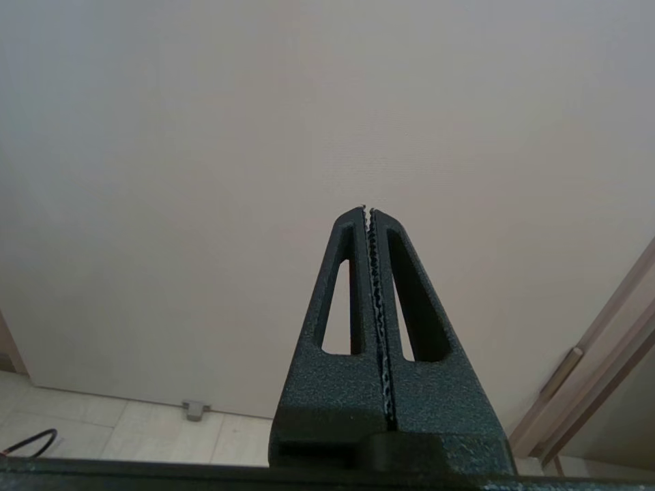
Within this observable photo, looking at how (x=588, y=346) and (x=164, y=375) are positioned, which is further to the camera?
(x=164, y=375)

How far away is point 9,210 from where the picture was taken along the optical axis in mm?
590

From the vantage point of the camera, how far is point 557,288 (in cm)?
58.7

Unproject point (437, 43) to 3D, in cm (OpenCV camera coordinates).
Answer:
(10.5, -19.4, 42.3)

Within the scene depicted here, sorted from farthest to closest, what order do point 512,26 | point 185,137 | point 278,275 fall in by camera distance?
point 278,275 → point 185,137 → point 512,26

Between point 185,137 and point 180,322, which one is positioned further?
point 180,322

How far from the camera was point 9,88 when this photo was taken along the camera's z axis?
1.600ft

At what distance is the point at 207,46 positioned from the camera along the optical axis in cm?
44.4

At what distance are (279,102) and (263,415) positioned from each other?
0.611 m

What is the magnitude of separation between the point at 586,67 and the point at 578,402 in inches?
20.99

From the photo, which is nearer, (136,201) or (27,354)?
(136,201)

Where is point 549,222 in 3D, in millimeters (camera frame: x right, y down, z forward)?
(267, -27, 527)

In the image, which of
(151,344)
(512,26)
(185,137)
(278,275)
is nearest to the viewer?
(512,26)

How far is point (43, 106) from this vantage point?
0.496 metres

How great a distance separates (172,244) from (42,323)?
326mm

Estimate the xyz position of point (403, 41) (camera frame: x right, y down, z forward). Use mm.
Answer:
(73, -197, 424)

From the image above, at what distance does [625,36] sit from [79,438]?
3.200ft

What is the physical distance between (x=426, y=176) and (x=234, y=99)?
9.14 inches

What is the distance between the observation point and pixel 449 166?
1.632ft

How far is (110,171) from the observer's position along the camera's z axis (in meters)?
0.541

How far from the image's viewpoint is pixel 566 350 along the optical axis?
65.9 cm

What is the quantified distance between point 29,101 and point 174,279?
0.287 meters

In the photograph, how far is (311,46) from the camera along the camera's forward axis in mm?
435
